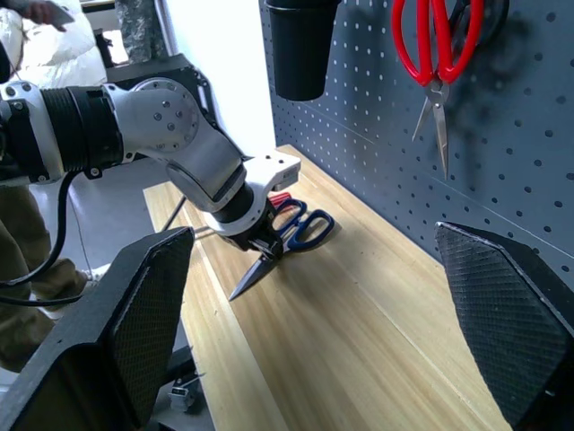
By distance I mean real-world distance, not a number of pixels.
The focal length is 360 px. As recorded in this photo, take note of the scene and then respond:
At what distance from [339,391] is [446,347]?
111 millimetres

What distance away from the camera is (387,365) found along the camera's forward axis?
0.318 meters

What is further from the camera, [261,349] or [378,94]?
[378,94]

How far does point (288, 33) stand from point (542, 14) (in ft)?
0.718

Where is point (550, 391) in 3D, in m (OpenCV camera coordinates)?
(0.048, 0.033, 0.063)

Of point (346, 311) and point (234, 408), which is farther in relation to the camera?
point (346, 311)

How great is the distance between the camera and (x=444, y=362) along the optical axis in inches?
12.42

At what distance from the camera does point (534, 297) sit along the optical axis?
0.064 meters

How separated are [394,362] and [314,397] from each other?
0.264 feet

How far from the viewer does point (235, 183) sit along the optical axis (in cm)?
31.9

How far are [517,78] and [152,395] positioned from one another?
1.024 feet

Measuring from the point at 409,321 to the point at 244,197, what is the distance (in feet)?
0.681

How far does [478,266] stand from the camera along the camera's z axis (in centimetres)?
8.2

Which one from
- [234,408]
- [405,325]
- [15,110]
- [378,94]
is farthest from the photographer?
[378,94]

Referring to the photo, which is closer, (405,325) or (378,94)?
(405,325)

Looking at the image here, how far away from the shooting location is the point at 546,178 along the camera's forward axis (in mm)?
271

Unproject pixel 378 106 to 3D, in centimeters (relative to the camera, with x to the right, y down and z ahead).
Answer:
(11.3, -12.8, 42.3)

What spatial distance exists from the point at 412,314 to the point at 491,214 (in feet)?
0.413

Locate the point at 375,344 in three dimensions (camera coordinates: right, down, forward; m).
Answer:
(0.087, 0.127, 0.337)

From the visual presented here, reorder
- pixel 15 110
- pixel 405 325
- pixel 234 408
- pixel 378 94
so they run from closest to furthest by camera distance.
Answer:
1. pixel 15 110
2. pixel 234 408
3. pixel 405 325
4. pixel 378 94

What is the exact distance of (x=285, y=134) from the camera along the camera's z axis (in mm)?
727

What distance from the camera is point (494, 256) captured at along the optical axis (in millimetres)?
76

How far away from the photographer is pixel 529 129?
0.269 meters
